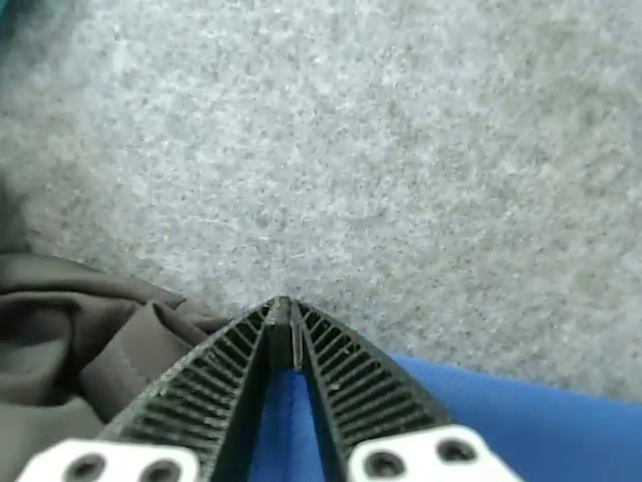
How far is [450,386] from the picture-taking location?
11.1cm

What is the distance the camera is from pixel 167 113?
12.5 cm

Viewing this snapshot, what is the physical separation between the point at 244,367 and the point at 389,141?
6.8cm

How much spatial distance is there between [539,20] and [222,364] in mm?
116

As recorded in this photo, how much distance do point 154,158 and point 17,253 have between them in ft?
0.151

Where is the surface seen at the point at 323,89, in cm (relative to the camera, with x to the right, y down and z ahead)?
(0.3, -3.9, 12.2)

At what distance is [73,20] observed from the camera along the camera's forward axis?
126 millimetres

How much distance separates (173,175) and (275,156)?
0.029 meters

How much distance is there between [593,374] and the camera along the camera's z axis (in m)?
0.118

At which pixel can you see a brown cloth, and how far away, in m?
[70,331], 0.118 m

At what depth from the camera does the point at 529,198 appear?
0.119 m

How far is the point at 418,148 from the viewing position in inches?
4.75

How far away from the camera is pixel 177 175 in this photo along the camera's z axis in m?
0.125

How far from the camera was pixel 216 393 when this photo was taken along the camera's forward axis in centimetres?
9.1

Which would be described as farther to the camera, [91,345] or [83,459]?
[91,345]

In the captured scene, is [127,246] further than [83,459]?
Yes

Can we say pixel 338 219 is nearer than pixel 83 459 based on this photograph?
No

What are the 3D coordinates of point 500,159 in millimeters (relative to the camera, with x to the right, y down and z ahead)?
(49, -20, 119)
